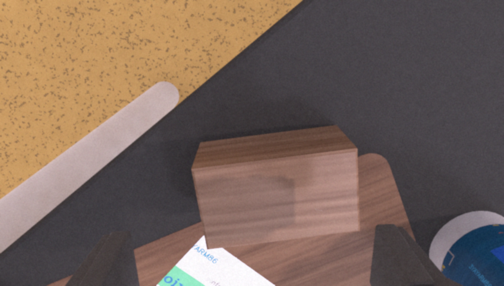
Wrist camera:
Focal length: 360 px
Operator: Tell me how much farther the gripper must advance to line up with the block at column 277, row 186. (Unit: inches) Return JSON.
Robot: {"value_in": 1.7}
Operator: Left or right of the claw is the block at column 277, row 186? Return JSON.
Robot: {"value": "right"}
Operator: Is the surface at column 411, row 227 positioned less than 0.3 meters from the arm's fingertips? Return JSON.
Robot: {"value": true}
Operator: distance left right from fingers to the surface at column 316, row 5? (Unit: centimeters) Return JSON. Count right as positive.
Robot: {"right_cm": 3.2}
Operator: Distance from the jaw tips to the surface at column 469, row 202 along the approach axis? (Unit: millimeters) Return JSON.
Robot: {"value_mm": 84}
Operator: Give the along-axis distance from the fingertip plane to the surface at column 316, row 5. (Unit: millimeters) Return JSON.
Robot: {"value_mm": 85}
